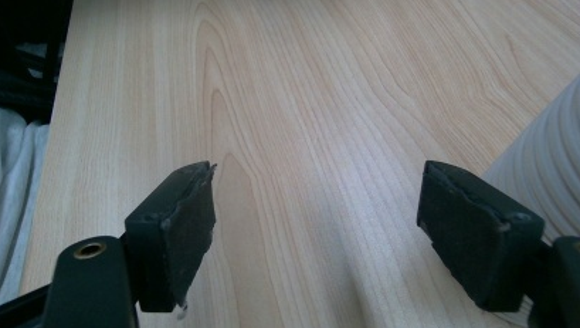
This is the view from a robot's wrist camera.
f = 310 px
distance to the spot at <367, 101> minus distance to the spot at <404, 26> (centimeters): -3.6
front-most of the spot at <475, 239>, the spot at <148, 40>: spot at <475, 239>
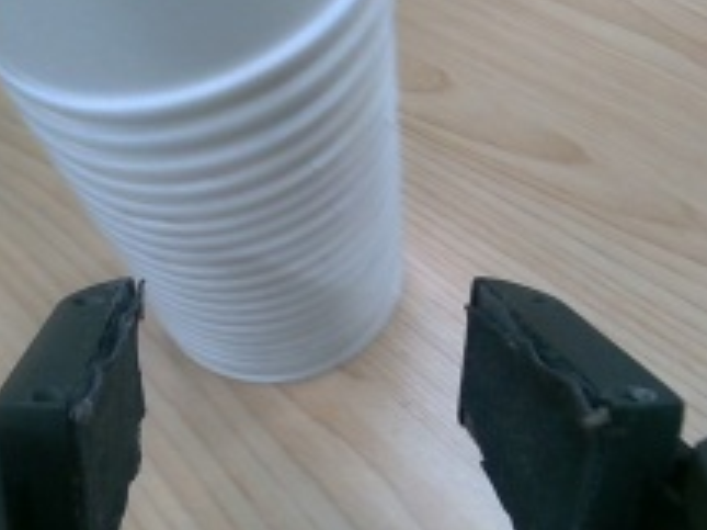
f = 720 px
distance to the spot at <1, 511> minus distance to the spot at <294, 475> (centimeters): -12.3
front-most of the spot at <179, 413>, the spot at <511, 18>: spot at <179, 413>
